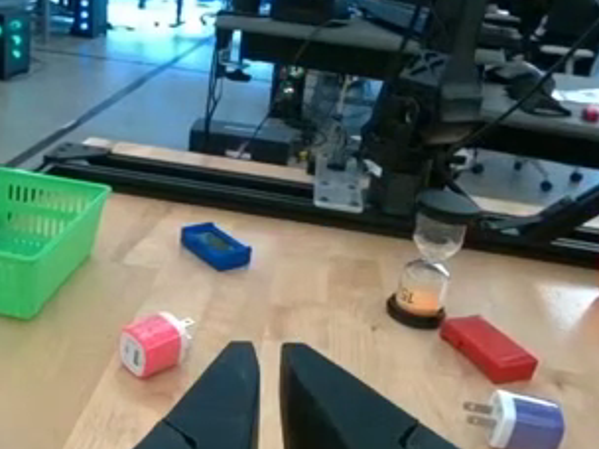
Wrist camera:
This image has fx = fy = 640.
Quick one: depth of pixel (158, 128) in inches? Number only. 133.7
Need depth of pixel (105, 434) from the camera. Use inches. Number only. 13.3
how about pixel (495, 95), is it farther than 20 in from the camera yes
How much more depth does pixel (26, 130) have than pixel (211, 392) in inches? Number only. 118.0
